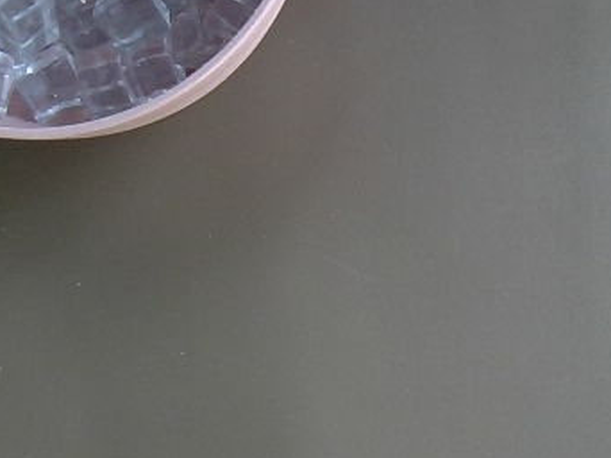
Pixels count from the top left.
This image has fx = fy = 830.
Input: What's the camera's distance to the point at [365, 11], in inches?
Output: 15.4 inches.
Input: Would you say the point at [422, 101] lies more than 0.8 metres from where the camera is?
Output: no
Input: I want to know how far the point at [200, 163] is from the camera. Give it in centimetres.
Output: Looks like 39.2 centimetres.
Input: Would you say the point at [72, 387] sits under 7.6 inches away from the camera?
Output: no
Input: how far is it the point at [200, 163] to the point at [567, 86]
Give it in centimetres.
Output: The distance is about 17.2 centimetres.
